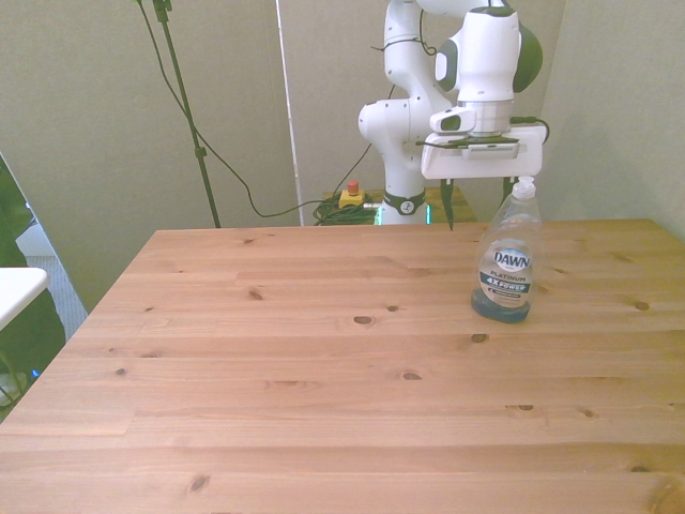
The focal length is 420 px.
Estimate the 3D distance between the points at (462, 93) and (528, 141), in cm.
13.5
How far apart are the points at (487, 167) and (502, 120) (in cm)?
8.2
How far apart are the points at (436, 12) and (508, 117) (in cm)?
32.6
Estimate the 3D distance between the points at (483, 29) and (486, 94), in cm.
8.9
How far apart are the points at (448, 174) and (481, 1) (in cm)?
34.5
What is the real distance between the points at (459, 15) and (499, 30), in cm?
27.1
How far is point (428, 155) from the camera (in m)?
0.705
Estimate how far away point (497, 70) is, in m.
0.621
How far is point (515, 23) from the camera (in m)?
0.609
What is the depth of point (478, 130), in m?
0.663
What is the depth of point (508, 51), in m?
0.615
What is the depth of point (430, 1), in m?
0.814
